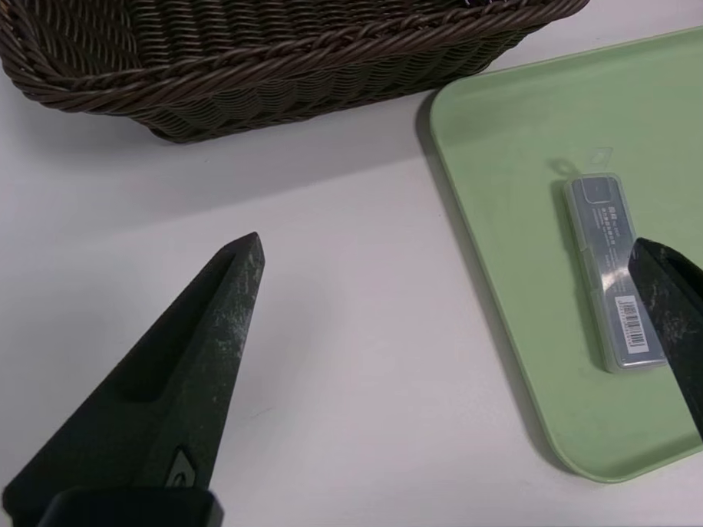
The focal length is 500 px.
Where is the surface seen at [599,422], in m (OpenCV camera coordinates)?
(0.143, 0.092, 0.270)

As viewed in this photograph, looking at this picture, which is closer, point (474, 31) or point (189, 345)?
point (189, 345)

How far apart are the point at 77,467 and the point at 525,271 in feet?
0.895

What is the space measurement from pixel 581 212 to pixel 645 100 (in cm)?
12.0

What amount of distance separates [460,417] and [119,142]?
277 millimetres

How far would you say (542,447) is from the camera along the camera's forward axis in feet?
0.882

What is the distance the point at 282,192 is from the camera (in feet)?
1.064

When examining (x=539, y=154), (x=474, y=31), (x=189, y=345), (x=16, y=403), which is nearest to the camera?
(x=189, y=345)

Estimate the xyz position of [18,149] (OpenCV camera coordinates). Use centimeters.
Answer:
(-21.1, -7.3, 34.0)

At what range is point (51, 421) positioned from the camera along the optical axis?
0.285 m

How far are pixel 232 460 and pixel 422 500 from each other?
0.105 m

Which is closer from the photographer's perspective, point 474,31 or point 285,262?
point 474,31

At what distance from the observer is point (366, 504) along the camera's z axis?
0.866 feet

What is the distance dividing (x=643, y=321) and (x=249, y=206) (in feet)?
0.819

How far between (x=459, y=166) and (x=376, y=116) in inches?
2.66

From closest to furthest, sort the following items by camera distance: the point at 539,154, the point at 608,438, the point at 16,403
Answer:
the point at 608,438 < the point at 16,403 < the point at 539,154

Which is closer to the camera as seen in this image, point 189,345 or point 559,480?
point 189,345

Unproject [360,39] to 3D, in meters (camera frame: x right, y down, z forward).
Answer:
(0.005, -0.108, 0.240)

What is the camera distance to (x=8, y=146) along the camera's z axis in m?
0.340

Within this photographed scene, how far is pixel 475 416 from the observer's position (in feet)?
0.904

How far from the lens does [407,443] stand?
27.3 cm

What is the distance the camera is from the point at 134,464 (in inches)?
2.66

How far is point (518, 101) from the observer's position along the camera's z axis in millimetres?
339
